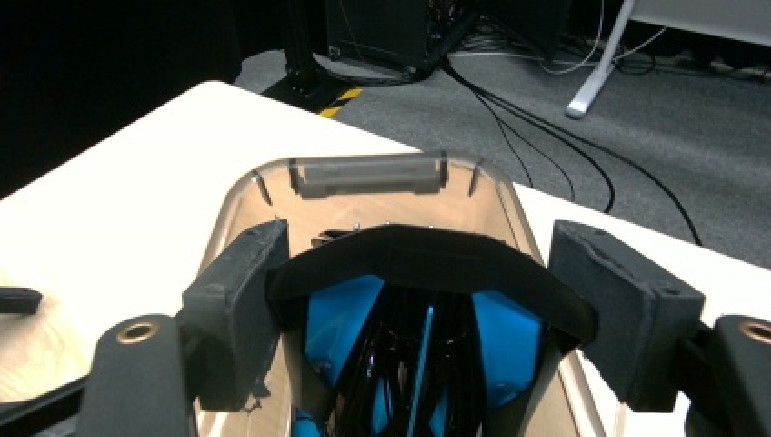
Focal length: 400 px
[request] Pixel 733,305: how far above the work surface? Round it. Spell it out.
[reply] Zero centimetres
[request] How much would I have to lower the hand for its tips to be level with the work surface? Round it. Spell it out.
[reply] Nineteen centimetres
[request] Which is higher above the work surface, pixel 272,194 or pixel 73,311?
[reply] Pixel 272,194
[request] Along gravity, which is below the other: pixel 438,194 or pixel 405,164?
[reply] Pixel 438,194
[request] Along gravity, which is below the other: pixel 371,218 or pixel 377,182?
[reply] Pixel 371,218
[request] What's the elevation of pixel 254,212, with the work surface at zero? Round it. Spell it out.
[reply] Eleven centimetres
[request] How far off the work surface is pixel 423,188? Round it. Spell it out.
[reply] Eleven centimetres
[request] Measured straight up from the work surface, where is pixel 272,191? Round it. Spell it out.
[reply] Eleven centimetres
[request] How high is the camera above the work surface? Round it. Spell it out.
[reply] Twenty-eight centimetres
